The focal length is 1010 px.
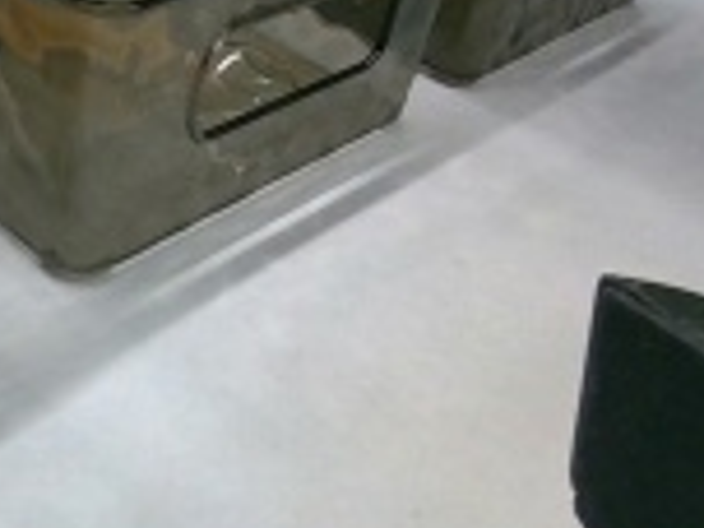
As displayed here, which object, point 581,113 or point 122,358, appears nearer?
point 122,358

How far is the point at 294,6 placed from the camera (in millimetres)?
254

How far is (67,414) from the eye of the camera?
21.5 centimetres

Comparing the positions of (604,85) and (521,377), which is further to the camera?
(604,85)

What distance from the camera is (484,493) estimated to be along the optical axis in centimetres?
23.2

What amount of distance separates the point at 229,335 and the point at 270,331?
0.036 ft

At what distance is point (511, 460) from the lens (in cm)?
24.2

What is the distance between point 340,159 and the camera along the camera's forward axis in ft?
1.056

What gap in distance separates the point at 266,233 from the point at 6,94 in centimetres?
8.6

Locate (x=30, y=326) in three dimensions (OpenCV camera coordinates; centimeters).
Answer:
(-7.7, 1.5, 23.2)

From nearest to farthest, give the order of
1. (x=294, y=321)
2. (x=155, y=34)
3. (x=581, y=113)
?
1. (x=155, y=34)
2. (x=294, y=321)
3. (x=581, y=113)

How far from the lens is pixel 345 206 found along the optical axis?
30.4 centimetres

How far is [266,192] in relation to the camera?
0.979 ft

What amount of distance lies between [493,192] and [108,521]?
6.95 inches

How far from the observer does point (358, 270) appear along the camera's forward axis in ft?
0.925

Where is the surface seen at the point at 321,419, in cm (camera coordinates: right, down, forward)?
(-0.8, 3.6, 23.6)

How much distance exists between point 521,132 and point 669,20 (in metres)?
0.141

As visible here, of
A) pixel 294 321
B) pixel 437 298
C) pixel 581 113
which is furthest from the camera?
pixel 581 113

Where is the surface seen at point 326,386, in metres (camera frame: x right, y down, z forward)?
(-0.007, 0.029, 0.244)

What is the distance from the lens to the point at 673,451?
9.1 cm

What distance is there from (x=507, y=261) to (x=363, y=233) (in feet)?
0.137

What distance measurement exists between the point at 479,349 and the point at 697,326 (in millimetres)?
180

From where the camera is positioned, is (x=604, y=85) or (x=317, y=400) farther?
(x=604, y=85)
